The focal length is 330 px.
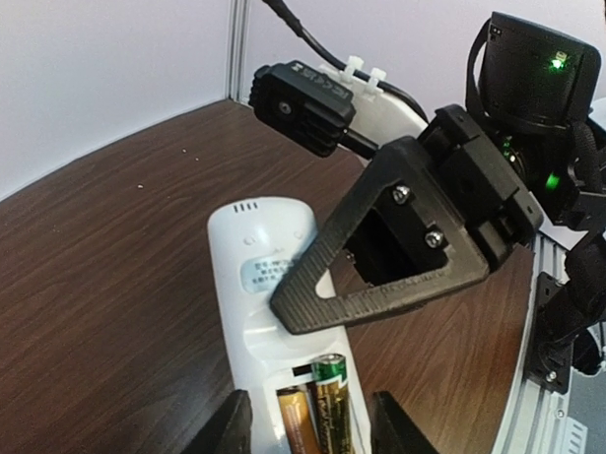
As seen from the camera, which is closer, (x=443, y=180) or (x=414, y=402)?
(x=443, y=180)

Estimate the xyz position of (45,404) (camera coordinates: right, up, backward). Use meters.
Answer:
(-0.232, -0.157, -0.206)

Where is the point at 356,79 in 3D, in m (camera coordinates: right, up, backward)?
(0.027, 0.075, -0.155)

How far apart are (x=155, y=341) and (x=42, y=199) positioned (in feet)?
1.036

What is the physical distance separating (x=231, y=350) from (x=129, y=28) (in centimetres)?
60.0

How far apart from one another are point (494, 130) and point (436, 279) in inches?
4.33

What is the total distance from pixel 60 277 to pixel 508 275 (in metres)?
0.584

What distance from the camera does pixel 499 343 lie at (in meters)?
0.326

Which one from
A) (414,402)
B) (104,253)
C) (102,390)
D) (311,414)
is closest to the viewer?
(311,414)

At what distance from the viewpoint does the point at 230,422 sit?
7.1cm

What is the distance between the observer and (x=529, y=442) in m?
0.234

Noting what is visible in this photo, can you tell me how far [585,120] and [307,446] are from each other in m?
0.219

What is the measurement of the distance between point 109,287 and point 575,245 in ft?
1.721

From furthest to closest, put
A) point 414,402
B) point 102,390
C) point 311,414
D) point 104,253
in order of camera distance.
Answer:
point 104,253
point 414,402
point 102,390
point 311,414

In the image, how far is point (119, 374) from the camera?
0.810ft

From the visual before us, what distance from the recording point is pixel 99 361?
25.0 cm

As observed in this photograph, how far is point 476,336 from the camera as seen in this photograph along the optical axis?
33.1 cm

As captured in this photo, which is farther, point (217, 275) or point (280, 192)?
point (280, 192)

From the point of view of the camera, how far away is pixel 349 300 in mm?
107

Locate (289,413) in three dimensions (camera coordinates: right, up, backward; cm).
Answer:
(-0.5, -6.1, -9.7)

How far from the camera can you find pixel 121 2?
0.421 meters

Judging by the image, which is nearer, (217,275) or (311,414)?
(311,414)

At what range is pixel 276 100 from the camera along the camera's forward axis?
0.526ft
